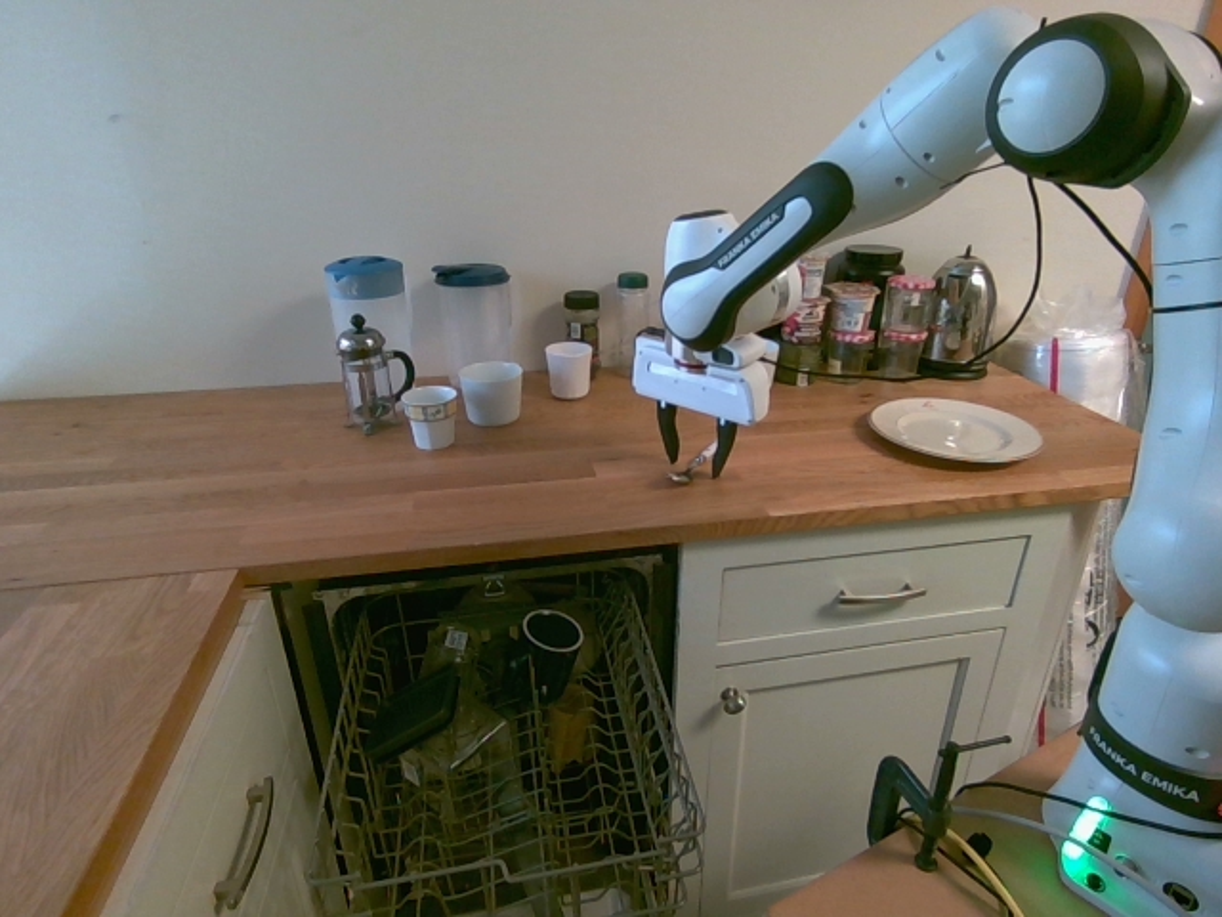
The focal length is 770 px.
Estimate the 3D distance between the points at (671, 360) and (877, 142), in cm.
40.5
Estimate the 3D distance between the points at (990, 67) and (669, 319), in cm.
36.8
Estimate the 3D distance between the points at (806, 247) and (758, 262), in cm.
4.9
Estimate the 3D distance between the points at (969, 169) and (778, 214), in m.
0.164
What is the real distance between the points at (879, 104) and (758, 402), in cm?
37.8
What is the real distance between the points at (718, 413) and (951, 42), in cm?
48.9
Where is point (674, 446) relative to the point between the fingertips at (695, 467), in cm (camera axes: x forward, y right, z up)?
1.5, -2.8, 3.0
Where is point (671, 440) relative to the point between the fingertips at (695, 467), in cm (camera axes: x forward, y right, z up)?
0.3, -3.5, 3.8
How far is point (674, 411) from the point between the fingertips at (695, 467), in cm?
8.4
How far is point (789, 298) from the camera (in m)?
0.868
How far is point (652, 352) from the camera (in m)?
1.032
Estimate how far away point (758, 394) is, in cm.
95.6
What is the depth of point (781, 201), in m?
0.717
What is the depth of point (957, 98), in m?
0.612
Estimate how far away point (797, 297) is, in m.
0.878
